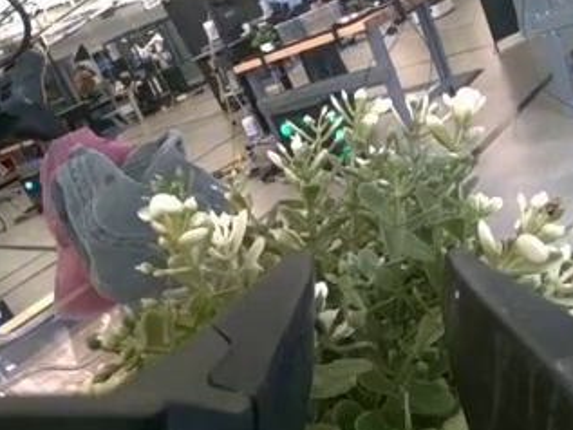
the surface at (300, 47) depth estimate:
11.6 ft
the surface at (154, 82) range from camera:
16.0 ft
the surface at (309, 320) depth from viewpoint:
0.3 ft
